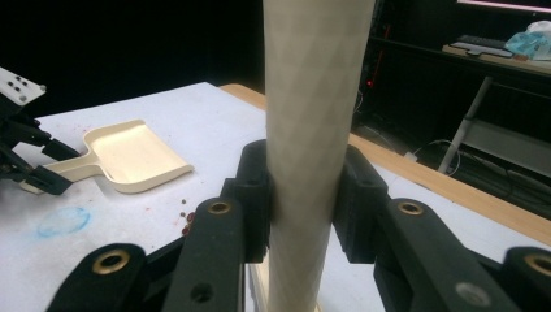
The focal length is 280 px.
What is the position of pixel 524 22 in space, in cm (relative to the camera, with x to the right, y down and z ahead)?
(110.5, -59.0, 124.7)

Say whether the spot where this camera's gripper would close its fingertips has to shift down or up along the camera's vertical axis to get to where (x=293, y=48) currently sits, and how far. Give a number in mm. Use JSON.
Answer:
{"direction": "up", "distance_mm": 30}

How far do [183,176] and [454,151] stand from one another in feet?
4.983

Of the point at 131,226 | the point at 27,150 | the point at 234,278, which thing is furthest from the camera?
the point at 27,150

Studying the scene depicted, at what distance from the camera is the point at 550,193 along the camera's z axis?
61.36 inches

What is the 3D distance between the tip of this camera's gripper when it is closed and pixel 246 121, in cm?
45.0

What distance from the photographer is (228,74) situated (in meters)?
1.592

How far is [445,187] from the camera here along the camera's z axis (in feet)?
1.466

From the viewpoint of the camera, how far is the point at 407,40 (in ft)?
5.844

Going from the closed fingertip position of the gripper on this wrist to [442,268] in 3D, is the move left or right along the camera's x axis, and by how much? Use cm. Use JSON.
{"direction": "right", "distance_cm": 2.2}

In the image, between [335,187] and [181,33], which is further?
[181,33]

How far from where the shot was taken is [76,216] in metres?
0.319

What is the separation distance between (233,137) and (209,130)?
0.048 metres

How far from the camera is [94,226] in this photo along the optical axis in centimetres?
30.8

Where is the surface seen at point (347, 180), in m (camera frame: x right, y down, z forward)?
(0.021, 0.007, 0.081)

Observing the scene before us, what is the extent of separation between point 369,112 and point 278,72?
2.132 metres

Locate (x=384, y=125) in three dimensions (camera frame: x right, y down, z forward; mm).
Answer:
(769, -213, 1989)

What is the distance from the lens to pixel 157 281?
65 mm

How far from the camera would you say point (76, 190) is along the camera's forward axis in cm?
35.3

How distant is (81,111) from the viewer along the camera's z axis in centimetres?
53.8

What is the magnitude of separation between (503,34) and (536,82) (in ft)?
2.289

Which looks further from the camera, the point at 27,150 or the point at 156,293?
the point at 27,150

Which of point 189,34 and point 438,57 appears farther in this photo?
point 189,34

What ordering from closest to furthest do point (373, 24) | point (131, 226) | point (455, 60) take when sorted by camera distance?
point (131, 226) < point (455, 60) < point (373, 24)

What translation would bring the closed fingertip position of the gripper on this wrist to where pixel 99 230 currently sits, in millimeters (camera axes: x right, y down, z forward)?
(-199, 75, 192)

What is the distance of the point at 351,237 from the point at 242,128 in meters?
0.460

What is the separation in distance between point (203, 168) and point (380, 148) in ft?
1.075
